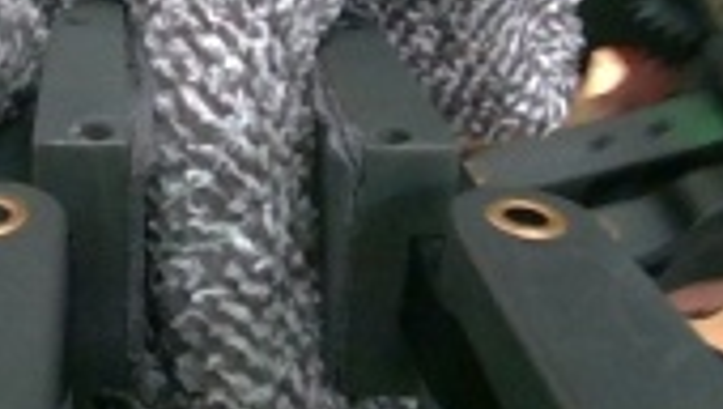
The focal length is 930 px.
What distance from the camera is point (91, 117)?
82mm

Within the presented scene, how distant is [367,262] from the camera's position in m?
0.088

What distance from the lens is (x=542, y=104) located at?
113mm

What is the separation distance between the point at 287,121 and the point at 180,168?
1.2 cm

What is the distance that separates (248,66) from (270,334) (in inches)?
1.03

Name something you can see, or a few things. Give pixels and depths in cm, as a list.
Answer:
- grey cloth [206,159]: 8.9 cm

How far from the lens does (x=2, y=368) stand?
0.059 m

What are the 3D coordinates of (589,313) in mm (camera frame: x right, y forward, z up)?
(15, 72, -7)

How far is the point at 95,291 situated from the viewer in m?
0.083

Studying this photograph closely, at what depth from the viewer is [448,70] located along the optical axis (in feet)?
0.365

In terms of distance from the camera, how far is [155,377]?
9.4 centimetres

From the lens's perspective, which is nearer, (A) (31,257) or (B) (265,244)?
(A) (31,257)

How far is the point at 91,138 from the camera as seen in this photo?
8.2 cm

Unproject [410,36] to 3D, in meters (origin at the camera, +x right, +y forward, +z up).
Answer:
(0.005, 0.111, 0.020)

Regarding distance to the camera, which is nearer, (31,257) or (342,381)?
(31,257)

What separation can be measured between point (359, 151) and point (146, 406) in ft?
0.112

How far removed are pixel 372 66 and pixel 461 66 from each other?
0.059 ft
